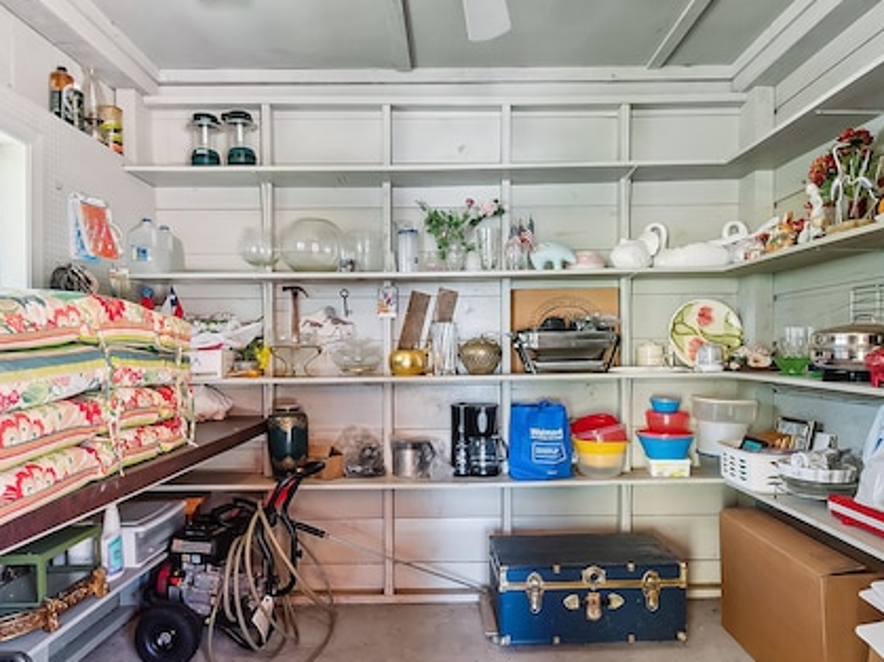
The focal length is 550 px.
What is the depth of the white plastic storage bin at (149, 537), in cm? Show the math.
Endpoints: (136, 500), (136, 568)
Real span: about 25.6 cm
Span in pixels = 568 - 500 = 68 px
Distance = focal length * real span / span in pixels = 550 * 25.6 / 68 = 207.1 cm
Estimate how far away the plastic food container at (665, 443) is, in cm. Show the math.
Endpoints: (637, 437), (693, 440)
Real span: about 26.2 cm
Span in pixels = sqrt((693 - 637)^2 + (440 - 437)^2) = 56 px
Distance = focal length * real span / span in pixels = 550 * 26.2 / 56 = 257.3 cm
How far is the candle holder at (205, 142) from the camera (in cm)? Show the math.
Endpoints: (205, 111), (205, 166)
Real span: about 26.8 cm
Span in pixels = 166 - 111 = 55 px
Distance = focal length * real span / span in pixels = 550 * 26.8 / 55 = 268.0 cm
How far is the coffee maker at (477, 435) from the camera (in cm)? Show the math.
Endpoints: (477, 401), (477, 477)
Real span: about 36.4 cm
Span in pixels = 477 - 401 = 76 px
Distance = focal length * real span / span in pixels = 550 * 36.4 / 76 = 263.4 cm
